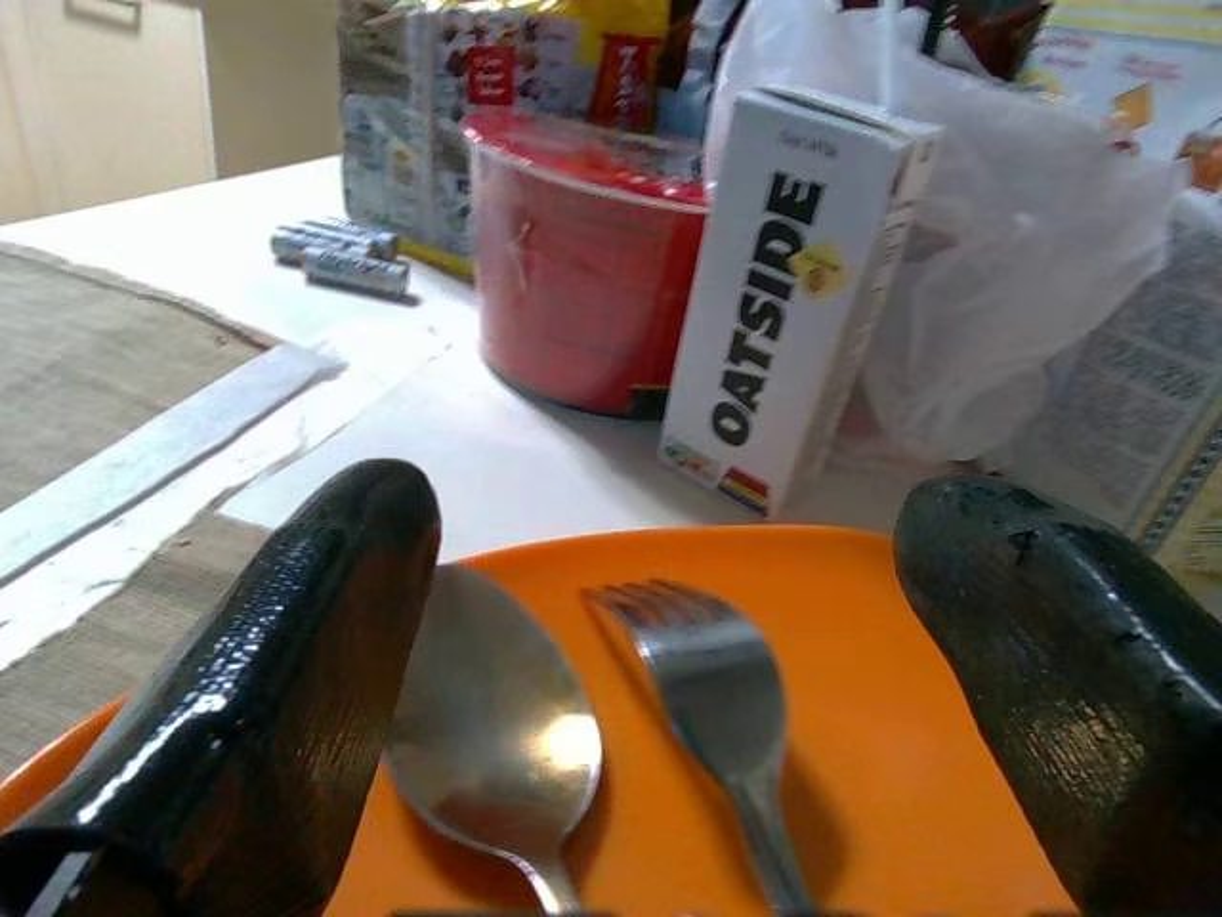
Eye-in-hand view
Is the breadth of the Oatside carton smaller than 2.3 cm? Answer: No.
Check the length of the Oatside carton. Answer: 11 cm.
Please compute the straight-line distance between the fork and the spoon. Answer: 4 cm.
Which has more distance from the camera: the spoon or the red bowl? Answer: The red bowl.
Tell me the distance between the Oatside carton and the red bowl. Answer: 8 cm.
